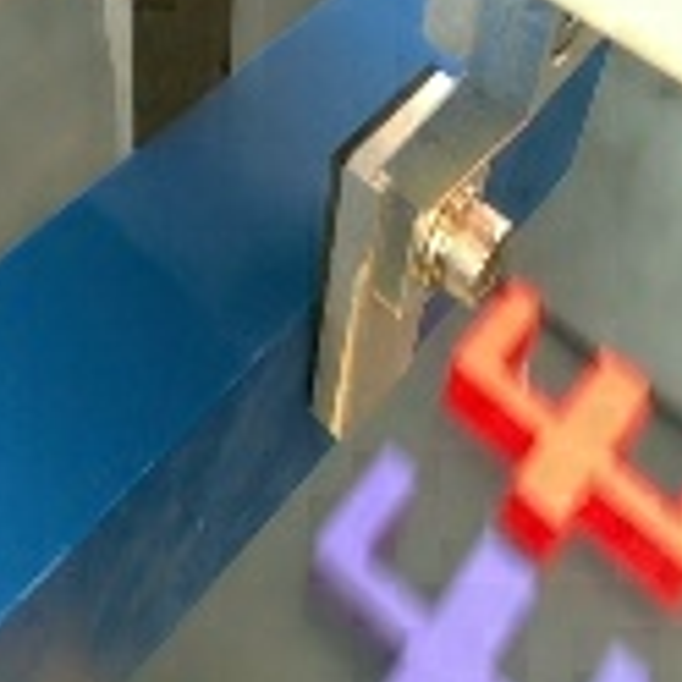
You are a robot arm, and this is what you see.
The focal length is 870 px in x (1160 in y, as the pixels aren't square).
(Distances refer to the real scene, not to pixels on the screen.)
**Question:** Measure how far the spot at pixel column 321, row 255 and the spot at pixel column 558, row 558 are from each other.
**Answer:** ~387 millimetres

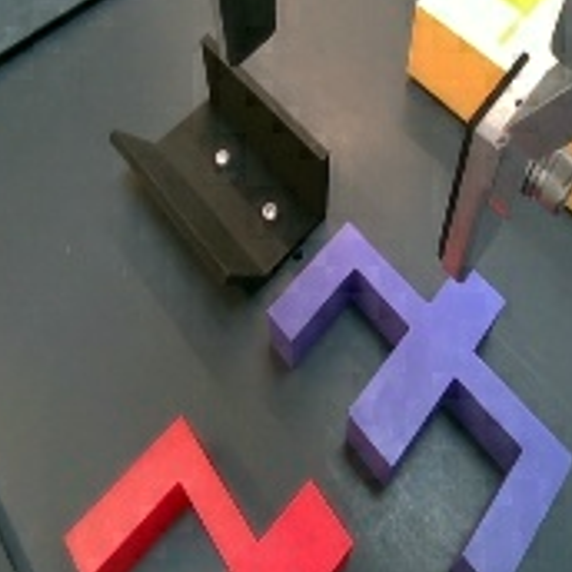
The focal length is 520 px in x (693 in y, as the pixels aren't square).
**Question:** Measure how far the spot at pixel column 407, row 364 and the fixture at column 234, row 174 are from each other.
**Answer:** ~163 millimetres

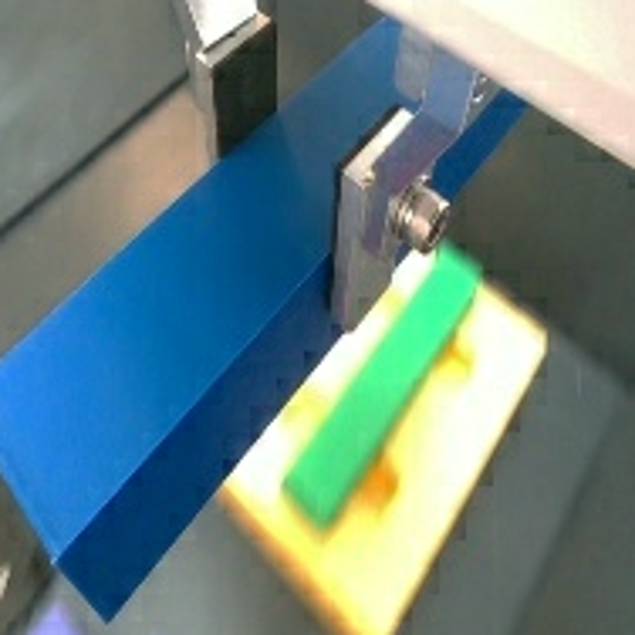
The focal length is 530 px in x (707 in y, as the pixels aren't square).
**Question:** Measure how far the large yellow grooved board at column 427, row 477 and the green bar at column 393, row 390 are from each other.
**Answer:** ~52 millimetres

